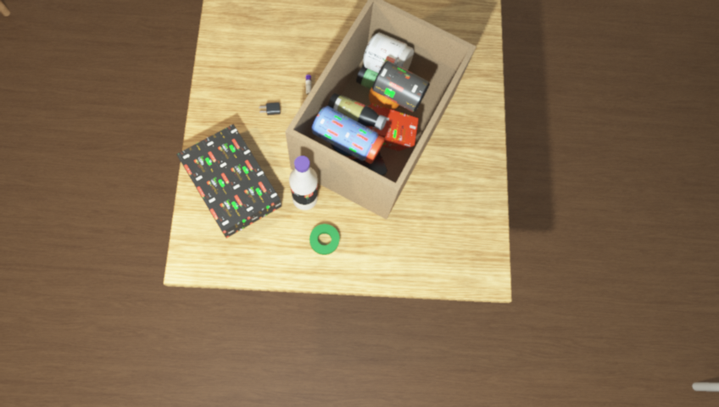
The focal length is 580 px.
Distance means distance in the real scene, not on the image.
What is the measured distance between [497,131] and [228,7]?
0.765 meters

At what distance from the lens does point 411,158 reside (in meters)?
1.181

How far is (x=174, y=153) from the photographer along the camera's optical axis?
85.94 inches

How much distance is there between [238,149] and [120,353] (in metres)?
1.039

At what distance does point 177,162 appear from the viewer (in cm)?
217.3

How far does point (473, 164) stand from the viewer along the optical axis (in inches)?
56.11

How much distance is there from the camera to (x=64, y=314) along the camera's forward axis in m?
1.989

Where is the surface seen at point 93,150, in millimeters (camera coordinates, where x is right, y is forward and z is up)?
(-993, 2166, 198)

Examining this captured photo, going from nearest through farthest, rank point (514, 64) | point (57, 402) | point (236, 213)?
point (236, 213) < point (57, 402) < point (514, 64)

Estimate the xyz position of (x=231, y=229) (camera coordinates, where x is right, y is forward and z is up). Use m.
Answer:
(-0.285, 1.296, -0.058)

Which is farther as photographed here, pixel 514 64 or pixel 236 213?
pixel 514 64

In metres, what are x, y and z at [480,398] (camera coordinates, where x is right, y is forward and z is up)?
(0.415, 1.994, -0.669)

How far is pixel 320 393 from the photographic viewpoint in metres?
1.966

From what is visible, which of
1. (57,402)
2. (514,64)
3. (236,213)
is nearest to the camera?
(236,213)

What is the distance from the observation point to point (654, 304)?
212.9cm

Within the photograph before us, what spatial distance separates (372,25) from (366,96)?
176mm

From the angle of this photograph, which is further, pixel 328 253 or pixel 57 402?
pixel 57 402

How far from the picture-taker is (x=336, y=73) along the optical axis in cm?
129.3

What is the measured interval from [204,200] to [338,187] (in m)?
0.301

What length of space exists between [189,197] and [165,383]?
890mm

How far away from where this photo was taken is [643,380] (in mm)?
2047

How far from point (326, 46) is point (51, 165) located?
1.262 meters
